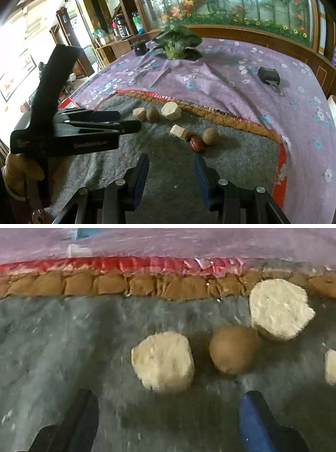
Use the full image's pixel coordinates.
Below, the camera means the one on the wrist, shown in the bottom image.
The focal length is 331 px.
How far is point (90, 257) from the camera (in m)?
0.168
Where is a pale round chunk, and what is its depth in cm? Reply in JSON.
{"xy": [162, 362], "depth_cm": 13.0}
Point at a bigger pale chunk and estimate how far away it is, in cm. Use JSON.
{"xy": [281, 309], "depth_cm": 14.3}
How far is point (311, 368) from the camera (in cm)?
14.8
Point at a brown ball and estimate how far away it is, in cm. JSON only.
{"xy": [234, 349], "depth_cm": 13.1}
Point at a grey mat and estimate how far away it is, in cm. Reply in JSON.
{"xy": [0, 356], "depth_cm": 14.0}
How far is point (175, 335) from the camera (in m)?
0.138
